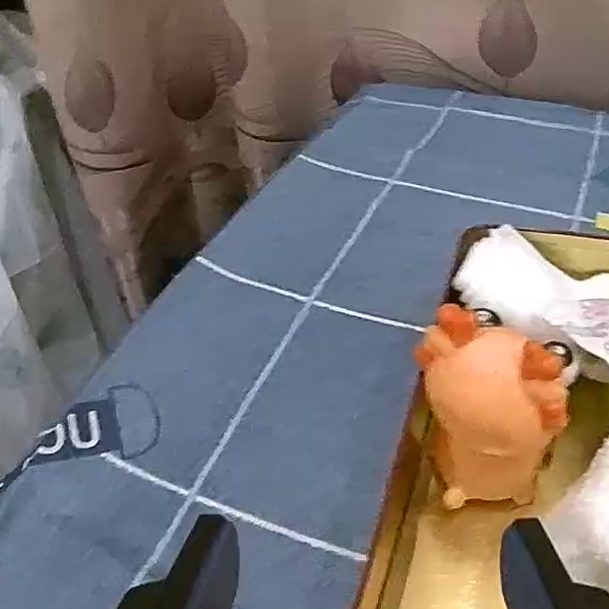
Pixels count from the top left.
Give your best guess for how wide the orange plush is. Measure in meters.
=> 0.046 meters
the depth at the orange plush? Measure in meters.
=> 0.199 meters
